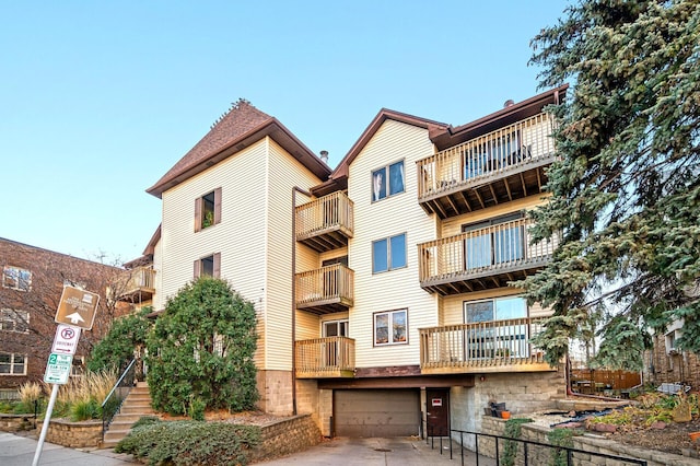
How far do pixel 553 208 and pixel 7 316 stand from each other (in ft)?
81.2

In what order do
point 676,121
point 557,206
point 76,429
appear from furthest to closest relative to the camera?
1. point 76,429
2. point 557,206
3. point 676,121

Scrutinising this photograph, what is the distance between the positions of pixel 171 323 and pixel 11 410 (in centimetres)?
784

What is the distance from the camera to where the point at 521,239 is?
12289mm

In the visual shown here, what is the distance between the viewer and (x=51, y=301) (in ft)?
72.0

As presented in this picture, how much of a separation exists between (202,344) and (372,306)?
524 cm

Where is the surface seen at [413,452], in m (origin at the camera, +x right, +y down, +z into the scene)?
(1.72, 5.91, 12.98)

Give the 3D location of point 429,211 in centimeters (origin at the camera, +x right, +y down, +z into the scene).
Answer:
(241, -65, 1462)

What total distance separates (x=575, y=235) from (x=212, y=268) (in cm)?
1295

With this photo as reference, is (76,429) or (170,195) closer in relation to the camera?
(76,429)

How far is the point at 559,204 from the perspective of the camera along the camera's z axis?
7.50 metres

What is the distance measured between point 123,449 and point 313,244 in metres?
8.58

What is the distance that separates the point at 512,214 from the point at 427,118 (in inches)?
161

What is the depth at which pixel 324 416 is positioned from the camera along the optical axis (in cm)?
1659

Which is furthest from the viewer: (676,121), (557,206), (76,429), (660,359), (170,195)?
(170,195)

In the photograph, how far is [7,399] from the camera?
21922 millimetres

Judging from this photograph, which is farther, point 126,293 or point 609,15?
point 126,293

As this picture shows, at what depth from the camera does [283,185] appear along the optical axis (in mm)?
16734

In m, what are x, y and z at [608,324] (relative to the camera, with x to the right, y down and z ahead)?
(3.64, 1.28, 6.77)

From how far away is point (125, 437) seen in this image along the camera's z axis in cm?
1186

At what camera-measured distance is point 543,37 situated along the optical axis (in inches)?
345

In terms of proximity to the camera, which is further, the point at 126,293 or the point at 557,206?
the point at 126,293

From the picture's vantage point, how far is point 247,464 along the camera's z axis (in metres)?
11.0
